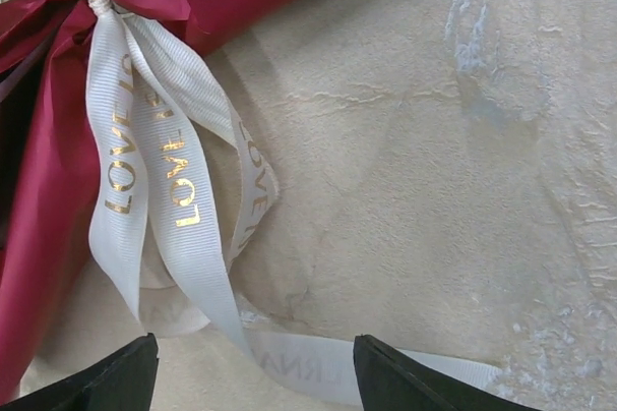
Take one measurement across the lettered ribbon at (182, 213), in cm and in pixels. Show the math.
Physical size ≈ 7.1 cm
Endpoints: (94, 254), (272, 172)
Size in the image = sqrt((272 - 94)^2 + (254 - 172)^2) = 196 px
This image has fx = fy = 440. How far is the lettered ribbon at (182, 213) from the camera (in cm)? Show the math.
Depth = focal length * physical size / size in the image = 440 * 7.1 / 196 = 15.9 cm
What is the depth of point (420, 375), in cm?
9.9
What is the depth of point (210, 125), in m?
0.158
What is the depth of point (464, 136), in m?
0.151
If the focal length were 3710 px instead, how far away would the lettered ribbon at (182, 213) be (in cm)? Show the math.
Depth = focal length * physical size / size in the image = 3710 * 7.1 / 196 = 134.4 cm
